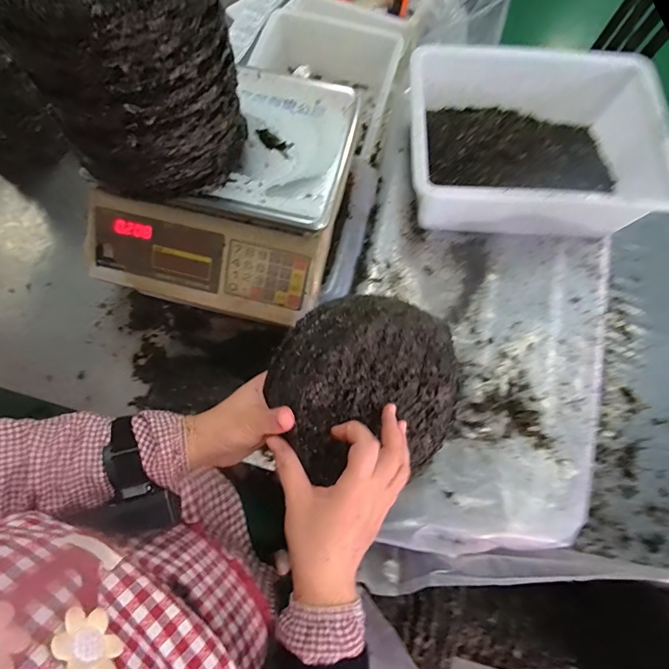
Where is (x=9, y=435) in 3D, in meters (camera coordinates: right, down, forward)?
(-0.267, 0.084, 0.321)

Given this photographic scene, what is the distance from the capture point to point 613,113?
711mm

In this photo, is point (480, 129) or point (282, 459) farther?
point (480, 129)

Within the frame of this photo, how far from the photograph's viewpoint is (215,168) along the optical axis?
51.1 centimetres

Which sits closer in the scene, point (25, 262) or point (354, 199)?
point (354, 199)

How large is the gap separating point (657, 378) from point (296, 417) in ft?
2.180

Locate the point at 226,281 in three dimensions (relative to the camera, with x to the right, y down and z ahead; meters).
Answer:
(-0.148, -0.071, 0.556)

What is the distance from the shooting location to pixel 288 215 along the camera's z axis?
0.518m

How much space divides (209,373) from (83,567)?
1.482 feet

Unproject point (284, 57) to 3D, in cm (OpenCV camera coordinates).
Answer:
(-11.1, -59.9, 92.6)

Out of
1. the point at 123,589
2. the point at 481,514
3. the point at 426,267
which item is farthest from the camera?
the point at 426,267

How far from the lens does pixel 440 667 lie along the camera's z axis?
1.614ft

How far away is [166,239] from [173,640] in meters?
0.463

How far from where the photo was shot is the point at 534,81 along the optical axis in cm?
70.1

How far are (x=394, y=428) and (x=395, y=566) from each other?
26.4 cm

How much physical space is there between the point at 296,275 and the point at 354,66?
0.649 metres

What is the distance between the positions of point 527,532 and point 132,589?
0.456m

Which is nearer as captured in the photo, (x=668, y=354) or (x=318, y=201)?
(x=318, y=201)

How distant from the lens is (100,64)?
0.353m

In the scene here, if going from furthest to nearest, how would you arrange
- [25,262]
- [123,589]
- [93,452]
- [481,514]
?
[25,262]
[481,514]
[93,452]
[123,589]

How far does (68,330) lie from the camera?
0.725 meters

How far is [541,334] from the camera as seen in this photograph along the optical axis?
60.6 cm

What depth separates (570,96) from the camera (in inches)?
28.24
